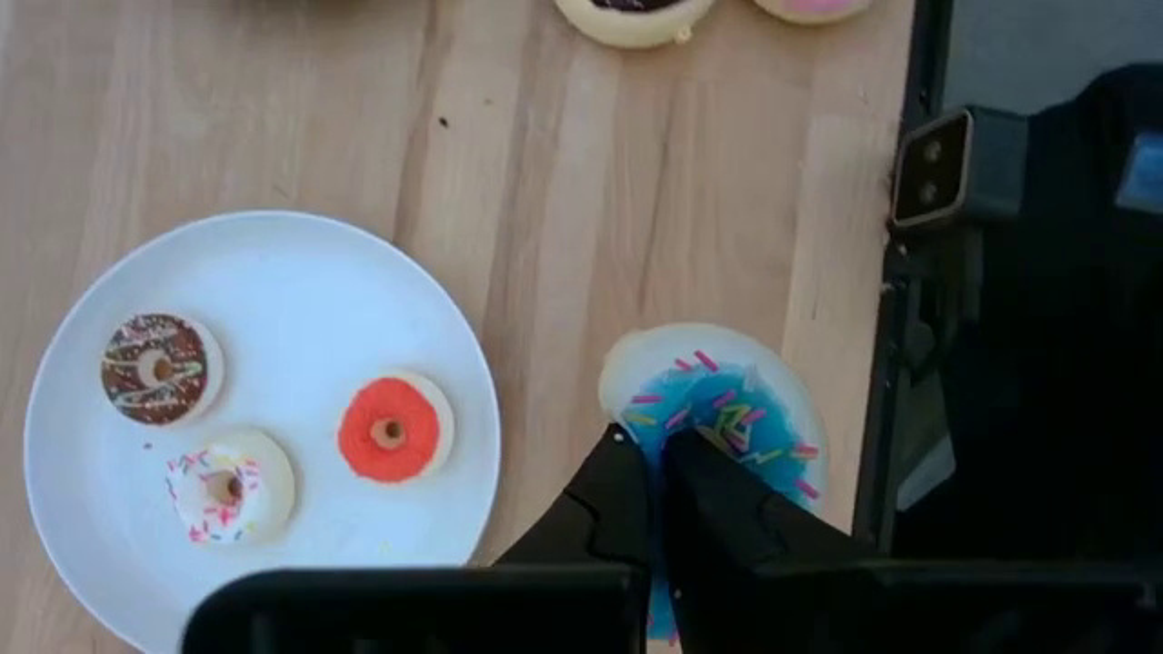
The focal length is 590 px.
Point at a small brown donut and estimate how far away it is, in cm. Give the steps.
Position in the image: (164, 355)
Edge pixels: (102, 369), (222, 369)
Size in pixels = 222 - 102 = 120 px
Real size: about 4.7 cm
Distance = focal length * real size / size in pixels = 590 * 4.7 / 120 = 23.1 cm
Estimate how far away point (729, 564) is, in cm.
6.2
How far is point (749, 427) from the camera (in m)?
0.101
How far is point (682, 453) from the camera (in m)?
0.087
